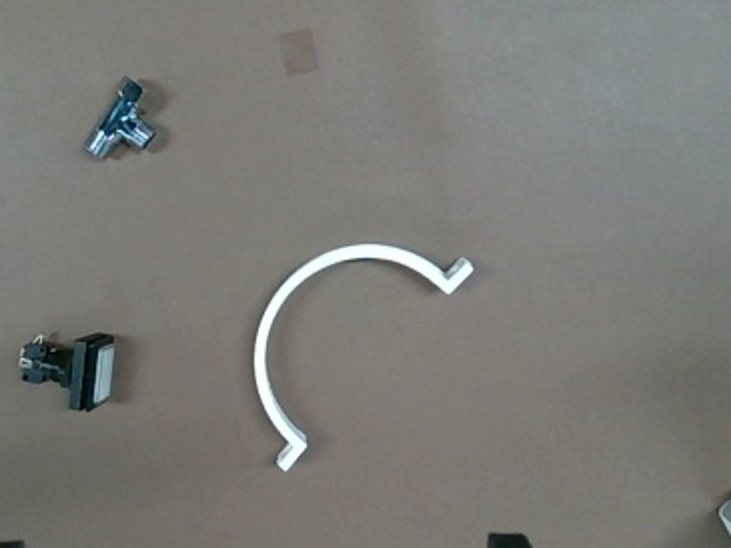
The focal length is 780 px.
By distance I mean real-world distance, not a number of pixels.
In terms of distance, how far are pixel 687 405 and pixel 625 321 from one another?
81 mm

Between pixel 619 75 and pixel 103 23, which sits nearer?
pixel 103 23

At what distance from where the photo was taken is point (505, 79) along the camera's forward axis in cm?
55.8

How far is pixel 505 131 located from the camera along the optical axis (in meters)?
0.562

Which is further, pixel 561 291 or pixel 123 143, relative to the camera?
pixel 561 291

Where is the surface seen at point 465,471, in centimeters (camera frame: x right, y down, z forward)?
(7.4, 14.7, 58.6)

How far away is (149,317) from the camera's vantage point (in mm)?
554

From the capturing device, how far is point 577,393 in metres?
0.587

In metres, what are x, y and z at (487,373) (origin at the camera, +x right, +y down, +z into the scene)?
(0.089, 0.073, 0.580)

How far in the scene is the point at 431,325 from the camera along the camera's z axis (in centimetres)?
57.2

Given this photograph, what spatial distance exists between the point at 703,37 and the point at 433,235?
240mm

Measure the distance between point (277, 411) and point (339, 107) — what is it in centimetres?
22.0

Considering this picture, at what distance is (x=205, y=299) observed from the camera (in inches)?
21.88

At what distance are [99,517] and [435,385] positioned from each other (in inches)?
10.56

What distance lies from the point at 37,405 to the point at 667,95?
1.672 feet

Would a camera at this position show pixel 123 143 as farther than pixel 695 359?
No

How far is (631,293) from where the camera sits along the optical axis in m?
0.583

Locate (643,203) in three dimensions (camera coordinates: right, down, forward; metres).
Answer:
(0.201, -0.052, 0.576)

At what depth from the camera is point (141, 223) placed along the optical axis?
54.6 centimetres

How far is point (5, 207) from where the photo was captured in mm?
537

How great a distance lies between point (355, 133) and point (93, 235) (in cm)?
20.2
